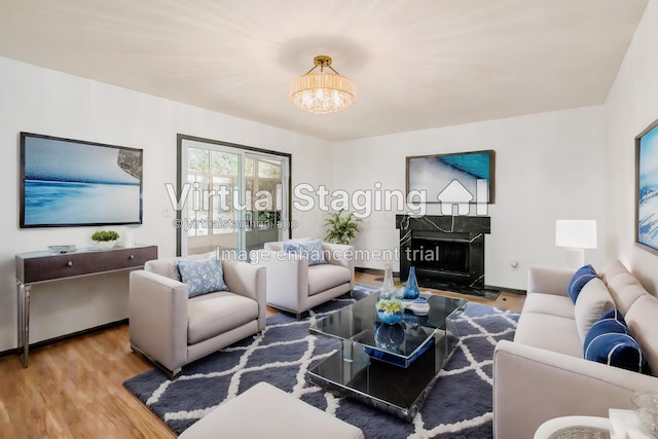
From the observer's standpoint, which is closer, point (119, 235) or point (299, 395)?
point (299, 395)

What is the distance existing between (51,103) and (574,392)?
4280 millimetres

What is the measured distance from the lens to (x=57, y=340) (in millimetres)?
2992

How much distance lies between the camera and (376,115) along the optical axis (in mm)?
4434

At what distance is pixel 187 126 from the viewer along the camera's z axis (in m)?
3.98

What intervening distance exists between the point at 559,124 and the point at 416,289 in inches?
125

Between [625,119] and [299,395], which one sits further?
[625,119]

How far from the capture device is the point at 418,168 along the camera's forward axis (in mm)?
5293

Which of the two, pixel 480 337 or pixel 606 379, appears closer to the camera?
pixel 606 379

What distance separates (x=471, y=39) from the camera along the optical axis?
239 cm

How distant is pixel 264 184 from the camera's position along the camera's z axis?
5.09 metres

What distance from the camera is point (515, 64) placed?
2.80m

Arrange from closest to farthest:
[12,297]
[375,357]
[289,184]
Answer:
[375,357], [12,297], [289,184]

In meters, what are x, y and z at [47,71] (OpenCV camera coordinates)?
(-2.56, -1.35, 2.90)

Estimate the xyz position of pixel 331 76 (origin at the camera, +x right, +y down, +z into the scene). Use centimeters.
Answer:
(2, -111, 248)

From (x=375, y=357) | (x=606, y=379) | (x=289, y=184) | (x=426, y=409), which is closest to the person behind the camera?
(x=606, y=379)

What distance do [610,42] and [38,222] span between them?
4.98 metres

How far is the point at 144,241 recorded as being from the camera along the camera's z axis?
141 inches

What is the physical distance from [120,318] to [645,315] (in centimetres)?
426

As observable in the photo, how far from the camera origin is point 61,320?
9.95ft

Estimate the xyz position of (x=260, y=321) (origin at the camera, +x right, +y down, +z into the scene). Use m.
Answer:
(-0.65, 0.97, 3.02)

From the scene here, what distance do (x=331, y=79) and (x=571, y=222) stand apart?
9.36 feet

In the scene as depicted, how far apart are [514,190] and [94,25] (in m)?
4.98
